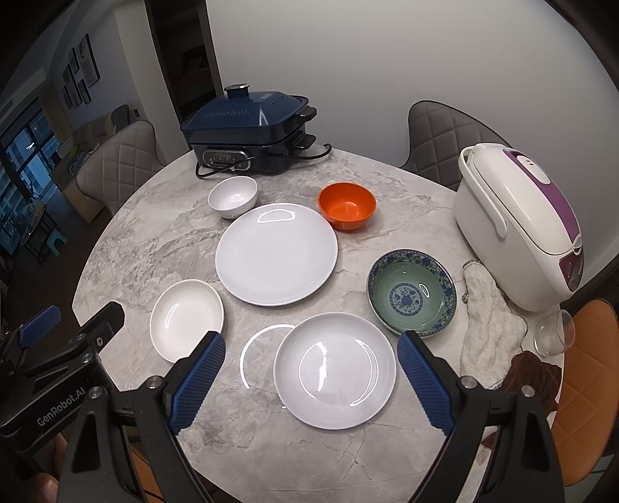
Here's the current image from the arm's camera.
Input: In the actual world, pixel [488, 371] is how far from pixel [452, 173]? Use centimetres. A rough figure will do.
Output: 67cm.
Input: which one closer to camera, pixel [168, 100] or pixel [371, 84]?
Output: Pixel [371, 84].
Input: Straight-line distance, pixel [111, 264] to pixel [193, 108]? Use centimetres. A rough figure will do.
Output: 349cm.
